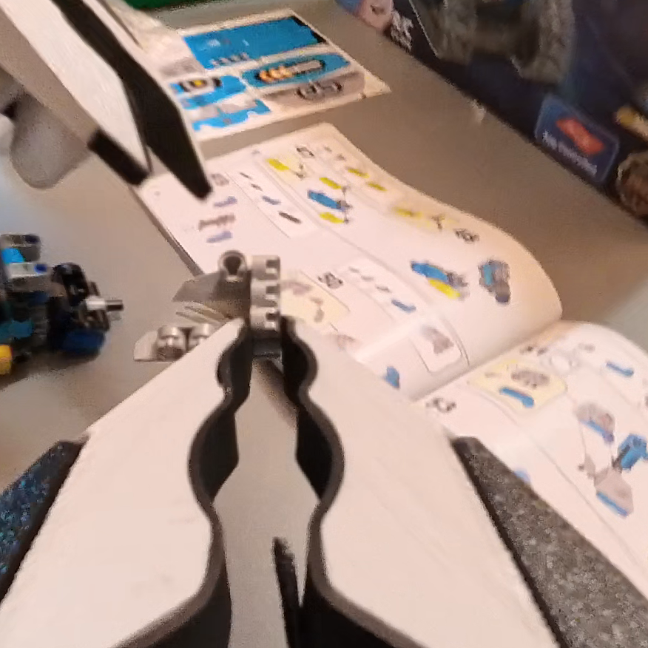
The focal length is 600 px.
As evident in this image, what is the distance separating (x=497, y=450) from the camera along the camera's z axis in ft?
0.71

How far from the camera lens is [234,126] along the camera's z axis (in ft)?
1.20

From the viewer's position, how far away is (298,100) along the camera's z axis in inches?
15.53

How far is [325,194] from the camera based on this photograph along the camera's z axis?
32.6 centimetres

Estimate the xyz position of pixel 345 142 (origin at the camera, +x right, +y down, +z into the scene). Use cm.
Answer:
(1.0, -10.3, 36.2)

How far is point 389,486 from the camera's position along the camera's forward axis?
0.09 meters

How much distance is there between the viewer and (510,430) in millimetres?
223

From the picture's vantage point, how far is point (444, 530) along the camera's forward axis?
78 mm

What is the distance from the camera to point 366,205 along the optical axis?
12.61 inches

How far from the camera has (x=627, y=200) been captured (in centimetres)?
34.4
